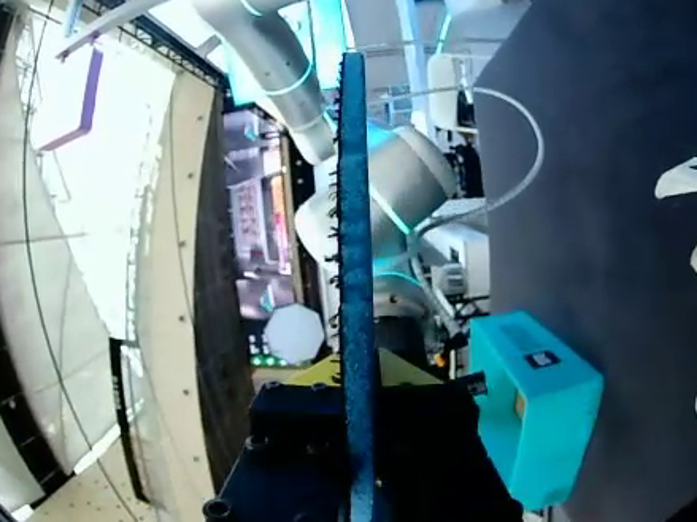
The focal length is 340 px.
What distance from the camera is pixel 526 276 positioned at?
0.714m

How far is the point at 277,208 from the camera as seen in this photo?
6.776 m

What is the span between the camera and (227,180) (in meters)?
6.612

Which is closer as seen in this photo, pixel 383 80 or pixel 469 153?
pixel 469 153

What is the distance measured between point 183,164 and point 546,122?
6.085 metres

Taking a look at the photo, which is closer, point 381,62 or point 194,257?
point 381,62

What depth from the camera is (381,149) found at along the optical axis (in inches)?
12.87

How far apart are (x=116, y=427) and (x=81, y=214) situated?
3.474 metres

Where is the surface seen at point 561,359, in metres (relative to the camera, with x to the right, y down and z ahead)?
(0.355, 0.178, 0.471)

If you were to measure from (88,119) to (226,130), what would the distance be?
5348 millimetres

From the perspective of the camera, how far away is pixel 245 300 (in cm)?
699.6

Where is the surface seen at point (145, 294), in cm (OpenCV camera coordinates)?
(-342.7, 65.1, 493.2)

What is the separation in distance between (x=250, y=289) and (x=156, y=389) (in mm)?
2942

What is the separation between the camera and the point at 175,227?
17.585ft

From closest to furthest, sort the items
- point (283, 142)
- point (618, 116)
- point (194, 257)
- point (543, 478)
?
point (618, 116)
point (543, 478)
point (194, 257)
point (283, 142)

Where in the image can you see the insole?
[353, 230]

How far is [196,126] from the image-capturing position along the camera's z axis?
17.919 feet

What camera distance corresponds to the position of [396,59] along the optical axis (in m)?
4.291
